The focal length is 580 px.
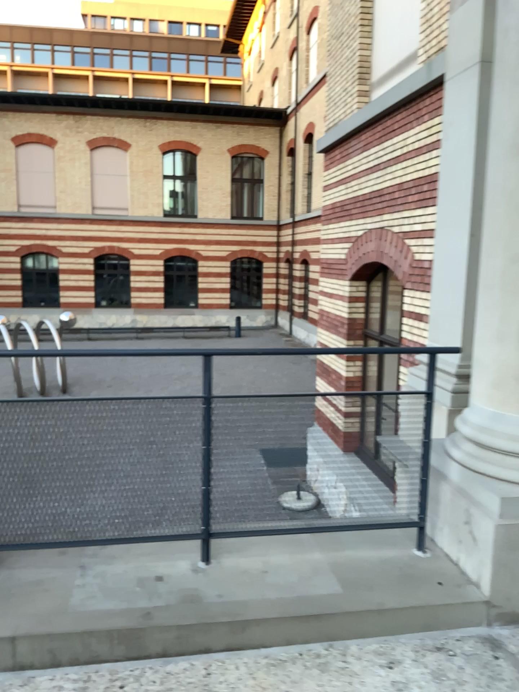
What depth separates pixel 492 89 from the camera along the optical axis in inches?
104

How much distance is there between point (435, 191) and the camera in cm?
473

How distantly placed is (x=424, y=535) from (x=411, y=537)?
69 millimetres

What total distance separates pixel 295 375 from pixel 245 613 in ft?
3.36

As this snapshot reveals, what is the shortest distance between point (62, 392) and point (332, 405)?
1213mm

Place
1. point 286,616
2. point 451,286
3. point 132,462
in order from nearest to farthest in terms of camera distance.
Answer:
point 286,616, point 132,462, point 451,286

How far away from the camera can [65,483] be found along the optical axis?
8.44ft

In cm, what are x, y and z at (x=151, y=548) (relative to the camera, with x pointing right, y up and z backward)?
(-52, -102, -281)

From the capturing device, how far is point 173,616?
91.3 inches

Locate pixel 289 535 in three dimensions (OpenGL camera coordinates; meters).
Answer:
(0.16, -1.00, -2.95)

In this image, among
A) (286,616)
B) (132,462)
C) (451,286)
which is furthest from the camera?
(451,286)

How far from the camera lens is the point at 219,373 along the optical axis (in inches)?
104

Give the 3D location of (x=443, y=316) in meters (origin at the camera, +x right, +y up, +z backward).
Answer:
(1.46, 0.18, -4.60)

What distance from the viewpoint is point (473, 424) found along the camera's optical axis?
2744mm

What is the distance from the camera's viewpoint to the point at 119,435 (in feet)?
8.48

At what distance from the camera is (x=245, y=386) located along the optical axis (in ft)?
8.74

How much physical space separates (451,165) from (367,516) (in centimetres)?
292

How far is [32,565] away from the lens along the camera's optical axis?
264 centimetres

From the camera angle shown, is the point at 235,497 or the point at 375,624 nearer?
the point at 375,624

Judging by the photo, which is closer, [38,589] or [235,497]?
[38,589]

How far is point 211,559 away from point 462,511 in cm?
122

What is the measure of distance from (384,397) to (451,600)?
0.91 m

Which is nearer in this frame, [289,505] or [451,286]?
[289,505]
